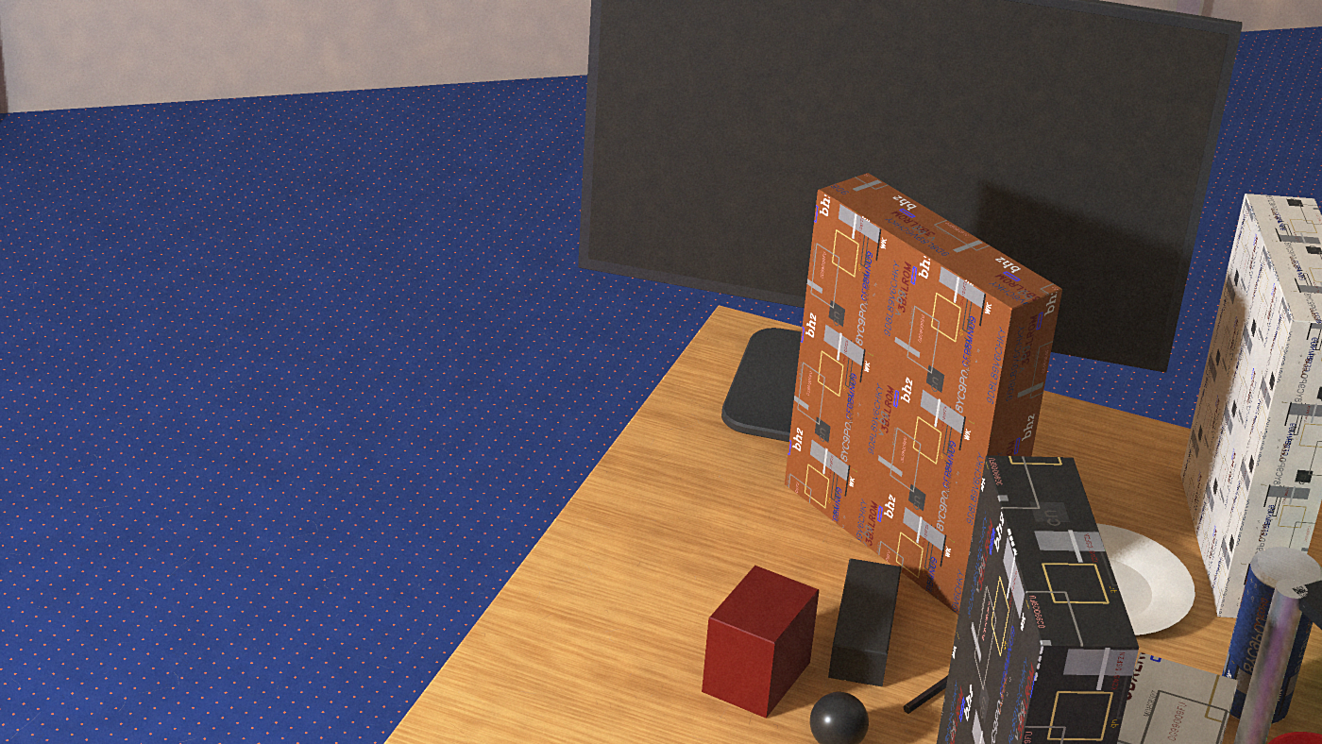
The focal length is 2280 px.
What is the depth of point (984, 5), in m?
1.81
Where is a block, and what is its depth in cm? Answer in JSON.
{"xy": [865, 622], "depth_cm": 172.7}
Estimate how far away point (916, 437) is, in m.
1.77
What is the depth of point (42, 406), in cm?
305.3
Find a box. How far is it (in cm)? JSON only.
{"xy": [912, 376], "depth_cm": 174.9}
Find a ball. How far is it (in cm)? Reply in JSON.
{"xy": [838, 719], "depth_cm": 162.8}
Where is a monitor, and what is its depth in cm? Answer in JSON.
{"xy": [919, 109], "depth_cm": 187.4}
